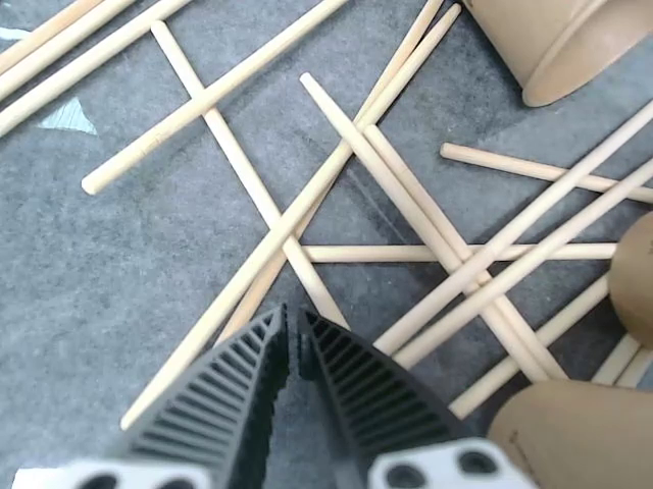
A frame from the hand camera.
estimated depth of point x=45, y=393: 134 mm
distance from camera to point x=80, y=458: 131 mm
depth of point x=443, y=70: 183 mm
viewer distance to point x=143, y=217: 151 mm
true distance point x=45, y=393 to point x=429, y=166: 144 mm
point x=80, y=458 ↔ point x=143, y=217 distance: 73 mm
